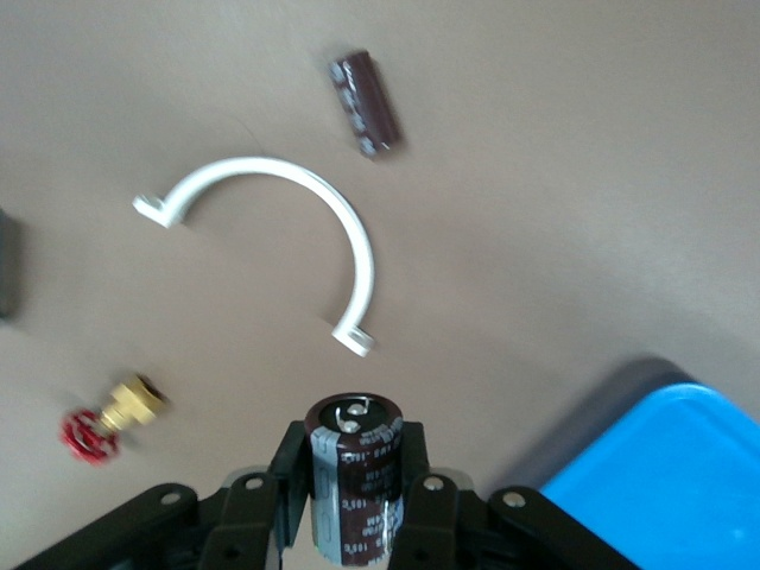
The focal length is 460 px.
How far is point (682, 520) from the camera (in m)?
0.41
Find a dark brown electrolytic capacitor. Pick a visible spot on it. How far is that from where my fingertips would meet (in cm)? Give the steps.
Where the fingertips would meet: at (354, 464), depth ~ 16.4 cm
Dark brown electrolytic capacitor: at (354, 77), depth ~ 28.9 cm
Ahead = object depth - fingertip depth = 28.9 - 16.4 = 12.5 cm
Right of the fingertips ~ -0.8 cm
Down from the fingertips ~ -19.6 cm
Straight-line distance = sqrt(ahead**2 + right**2 + down**2) = sqrt(12.5**2 + (-0.8)**2 + (-19.6)**2) = 23.3 cm
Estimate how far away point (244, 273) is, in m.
0.36
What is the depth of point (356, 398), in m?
0.15
